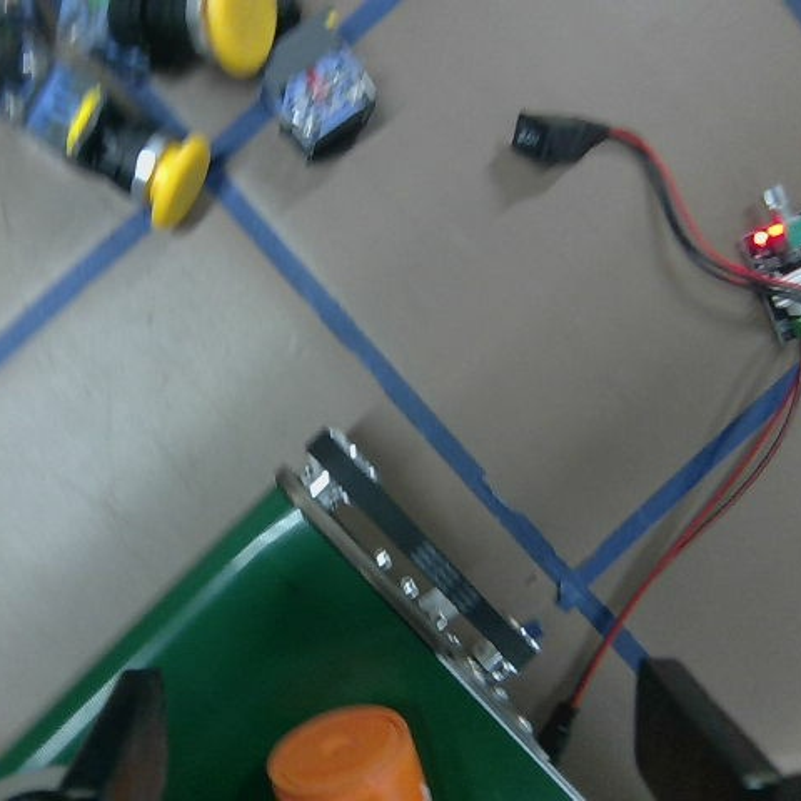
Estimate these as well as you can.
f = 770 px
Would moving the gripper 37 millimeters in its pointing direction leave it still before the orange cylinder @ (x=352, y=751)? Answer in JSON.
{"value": true}
